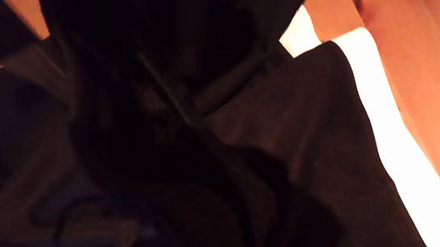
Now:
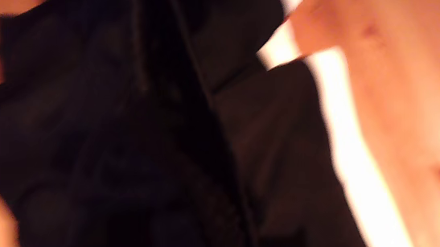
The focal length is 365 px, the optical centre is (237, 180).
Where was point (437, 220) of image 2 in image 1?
out of view
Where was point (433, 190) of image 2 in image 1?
out of view
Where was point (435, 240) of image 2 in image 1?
out of view
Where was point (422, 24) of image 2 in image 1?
out of view
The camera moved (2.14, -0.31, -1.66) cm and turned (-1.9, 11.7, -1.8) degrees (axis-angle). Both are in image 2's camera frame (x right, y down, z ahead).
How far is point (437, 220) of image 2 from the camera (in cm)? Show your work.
In image 1: out of view, so can't triangulate
Estimated depth ~ 33.2 cm
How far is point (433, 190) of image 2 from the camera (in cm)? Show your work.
In image 1: out of view, so can't triangulate
Estimated depth ~ 33.7 cm
